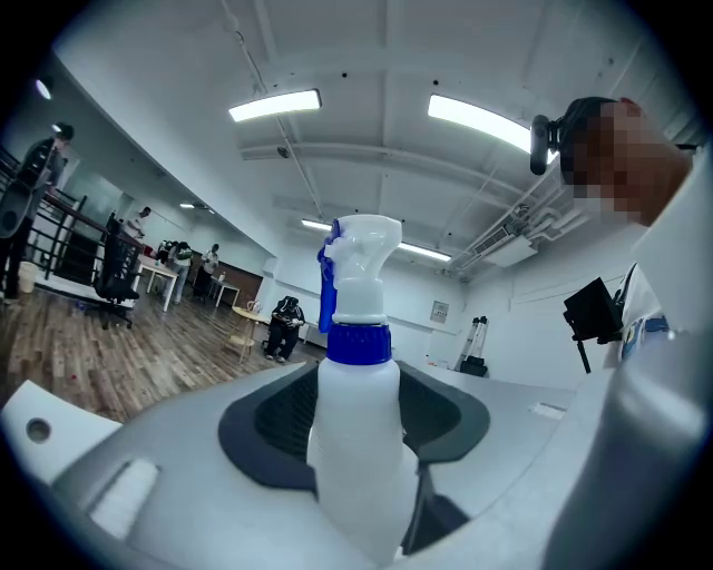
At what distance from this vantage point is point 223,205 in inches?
104.04

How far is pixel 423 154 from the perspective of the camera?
1912 mm

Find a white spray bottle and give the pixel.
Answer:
[357,440]

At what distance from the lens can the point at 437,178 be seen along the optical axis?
2.011 meters

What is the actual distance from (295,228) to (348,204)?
7.074ft

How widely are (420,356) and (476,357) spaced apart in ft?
5.092

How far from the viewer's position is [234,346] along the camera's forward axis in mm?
2340

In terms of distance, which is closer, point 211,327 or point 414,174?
point 414,174

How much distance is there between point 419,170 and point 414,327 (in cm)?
357.4

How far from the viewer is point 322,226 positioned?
3495 millimetres

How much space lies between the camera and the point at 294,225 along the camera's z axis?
4727 millimetres

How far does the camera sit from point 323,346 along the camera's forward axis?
4.333 m

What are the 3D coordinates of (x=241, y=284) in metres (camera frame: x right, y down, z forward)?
(-3.646, 0.114, 4.818)

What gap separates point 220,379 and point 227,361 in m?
0.490

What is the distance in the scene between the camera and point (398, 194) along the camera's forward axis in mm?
2752

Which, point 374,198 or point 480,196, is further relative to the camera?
point 374,198

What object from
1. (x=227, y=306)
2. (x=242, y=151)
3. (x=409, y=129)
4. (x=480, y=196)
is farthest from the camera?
(x=227, y=306)

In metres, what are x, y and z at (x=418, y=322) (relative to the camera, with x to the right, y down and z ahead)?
(1.670, 1.089, 4.190)
